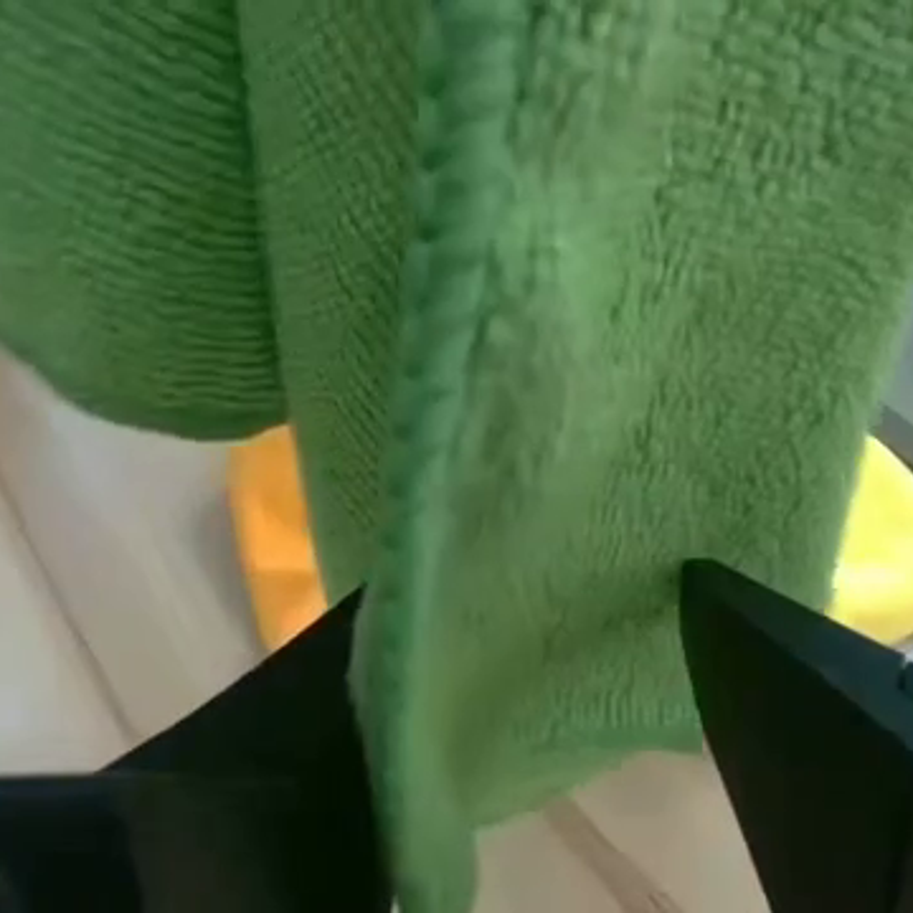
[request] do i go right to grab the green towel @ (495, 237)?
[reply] no
